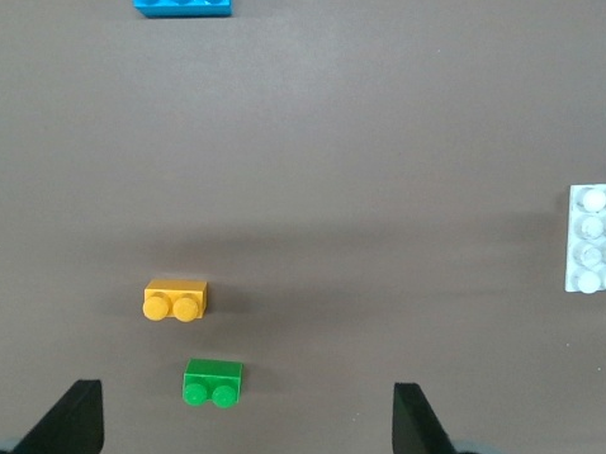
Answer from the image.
Operator: Where along the depth axis is the surface at <356, 358>, counting from the camera?
Robot: approximately 23.5 inches
Operator: Depth estimate for the surface at <396, 46>, please.
Robot: approximately 20.8 inches
Operator: Give the depth of the surface at <237, 231> relative to the camera.
Robot: approximately 21.9 inches
